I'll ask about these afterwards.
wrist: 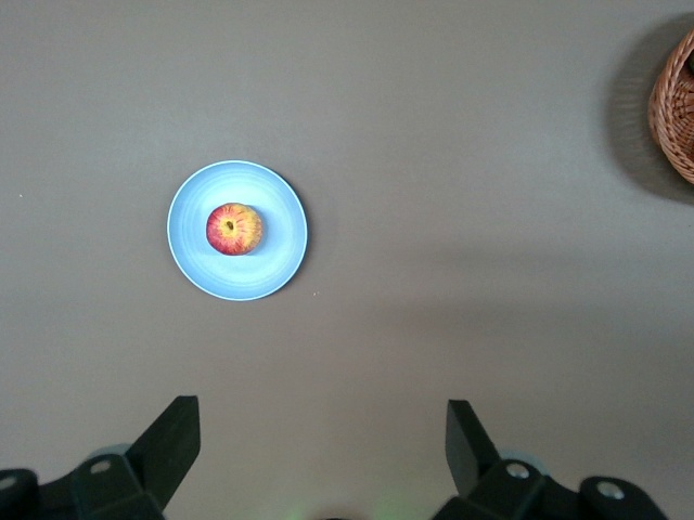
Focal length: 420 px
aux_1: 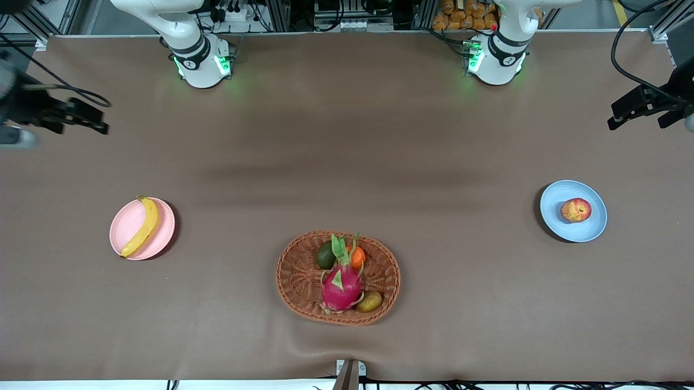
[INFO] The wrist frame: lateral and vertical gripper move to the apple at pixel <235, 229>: 14.3 centimetres to the left and 7.3 centimetres up.
